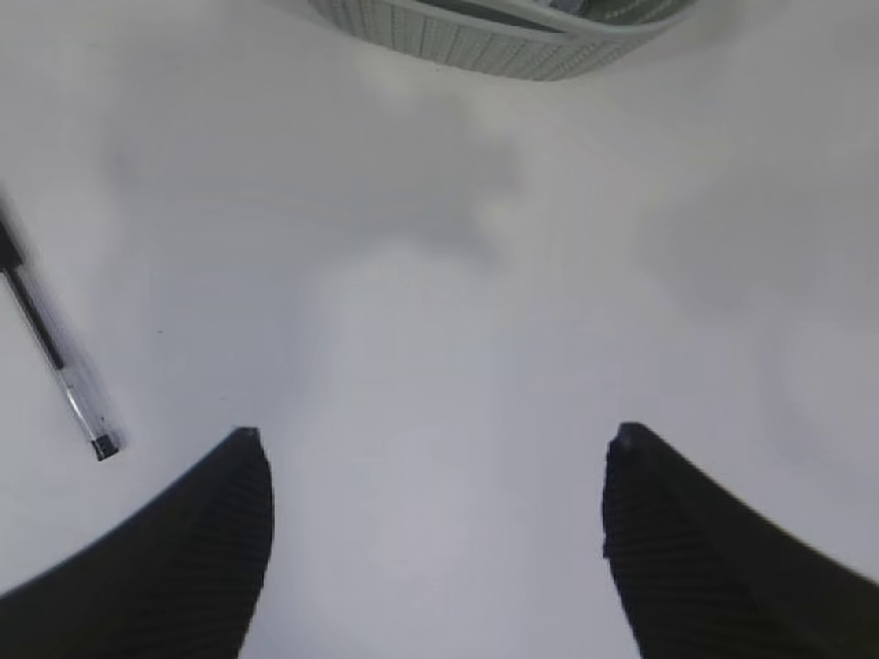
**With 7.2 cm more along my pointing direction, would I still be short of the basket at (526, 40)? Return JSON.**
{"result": true}

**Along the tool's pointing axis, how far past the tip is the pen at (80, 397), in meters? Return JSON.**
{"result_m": 0.14}

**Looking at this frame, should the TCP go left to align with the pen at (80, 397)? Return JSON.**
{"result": true}

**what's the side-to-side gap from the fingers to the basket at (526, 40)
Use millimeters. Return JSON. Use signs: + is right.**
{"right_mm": 32}

